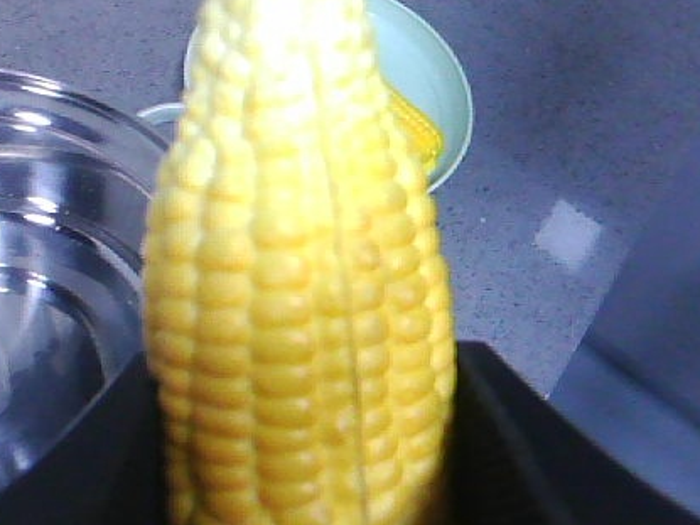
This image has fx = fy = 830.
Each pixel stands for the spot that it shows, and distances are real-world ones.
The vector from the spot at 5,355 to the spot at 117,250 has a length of 7 cm.
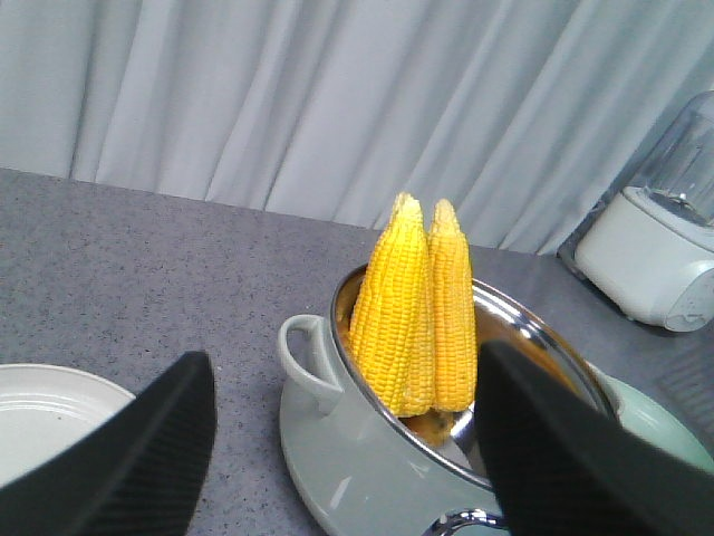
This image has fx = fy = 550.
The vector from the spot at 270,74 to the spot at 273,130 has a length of 8 cm.
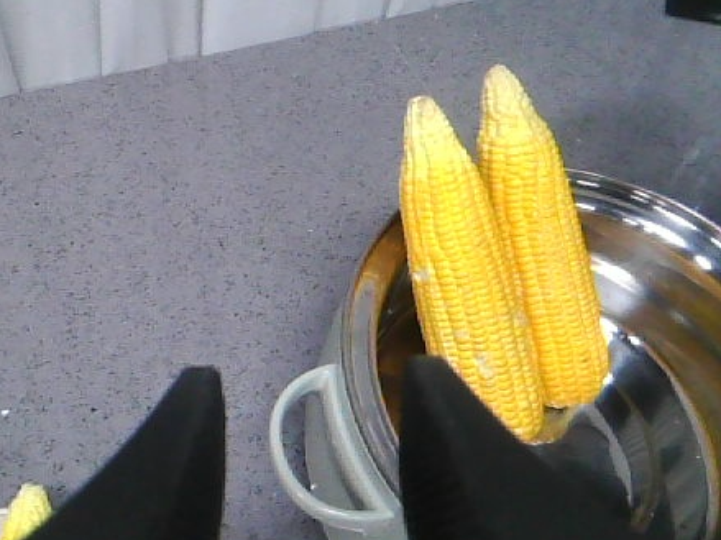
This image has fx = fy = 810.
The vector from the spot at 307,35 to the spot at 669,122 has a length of 32 cm.
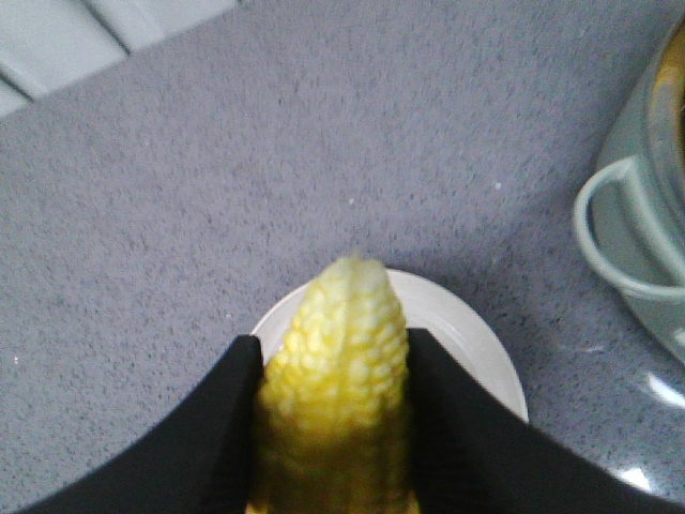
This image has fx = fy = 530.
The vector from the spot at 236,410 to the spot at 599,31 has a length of 45 cm.
